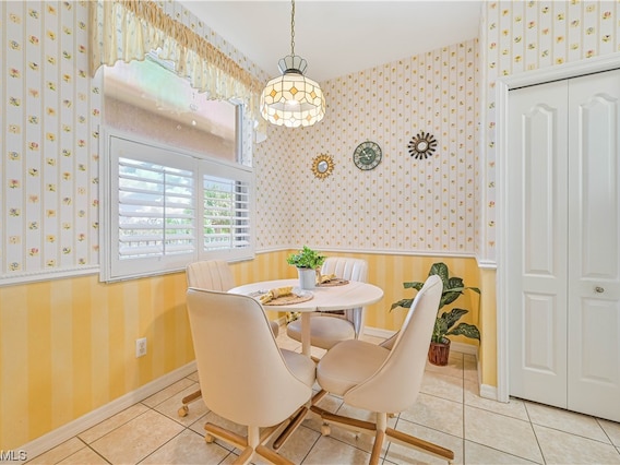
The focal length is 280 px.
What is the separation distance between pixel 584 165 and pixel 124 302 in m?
3.09

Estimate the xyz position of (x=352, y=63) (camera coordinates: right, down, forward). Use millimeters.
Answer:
(455, -1847, 3075)

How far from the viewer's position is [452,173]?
278 cm

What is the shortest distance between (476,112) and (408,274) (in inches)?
65.9

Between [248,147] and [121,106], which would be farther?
[248,147]

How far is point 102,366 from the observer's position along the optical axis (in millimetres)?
1709

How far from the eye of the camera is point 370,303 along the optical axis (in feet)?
5.07

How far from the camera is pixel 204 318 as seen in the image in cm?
113

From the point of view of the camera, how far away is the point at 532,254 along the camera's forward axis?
75.9 inches

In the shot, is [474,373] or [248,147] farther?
[248,147]

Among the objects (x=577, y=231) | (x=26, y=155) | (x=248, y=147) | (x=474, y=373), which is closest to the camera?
(x=26, y=155)

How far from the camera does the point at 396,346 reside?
1189 millimetres

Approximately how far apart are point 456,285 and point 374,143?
1695 millimetres

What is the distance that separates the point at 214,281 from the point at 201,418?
0.89 metres

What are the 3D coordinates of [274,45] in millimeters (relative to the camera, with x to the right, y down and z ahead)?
(-350, -1820, 2711)

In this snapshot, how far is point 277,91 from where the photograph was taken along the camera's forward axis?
5.49ft

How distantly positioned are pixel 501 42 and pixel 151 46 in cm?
242

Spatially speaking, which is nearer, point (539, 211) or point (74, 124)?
point (74, 124)

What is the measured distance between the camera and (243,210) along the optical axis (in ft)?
9.34

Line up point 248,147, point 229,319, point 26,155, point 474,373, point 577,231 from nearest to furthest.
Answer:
point 229,319 < point 26,155 < point 577,231 < point 474,373 < point 248,147

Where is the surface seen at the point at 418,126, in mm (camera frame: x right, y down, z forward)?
(1119, -1101, 2922)

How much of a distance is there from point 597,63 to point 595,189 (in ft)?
2.44

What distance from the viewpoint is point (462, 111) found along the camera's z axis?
2729 mm
